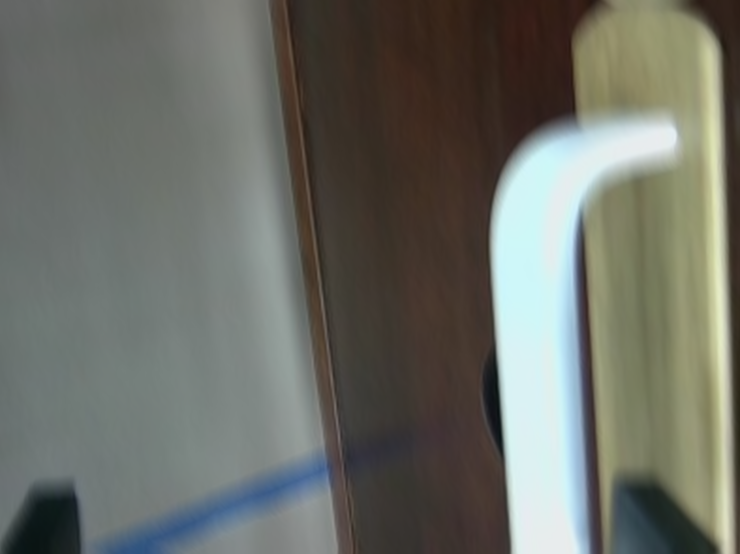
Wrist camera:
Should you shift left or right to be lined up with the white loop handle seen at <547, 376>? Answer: right
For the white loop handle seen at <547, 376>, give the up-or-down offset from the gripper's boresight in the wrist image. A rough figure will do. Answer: up: 26 mm
